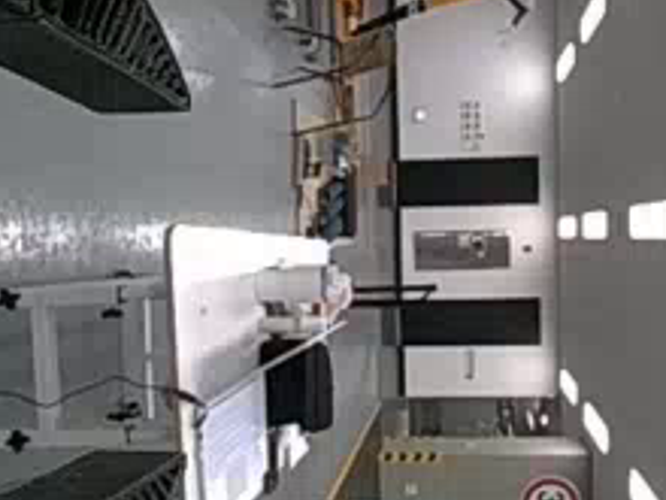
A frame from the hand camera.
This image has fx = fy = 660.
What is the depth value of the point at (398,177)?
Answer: about 27.4 feet
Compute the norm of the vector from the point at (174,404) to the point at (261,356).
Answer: about 1.4 feet
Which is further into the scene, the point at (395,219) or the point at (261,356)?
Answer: the point at (395,219)
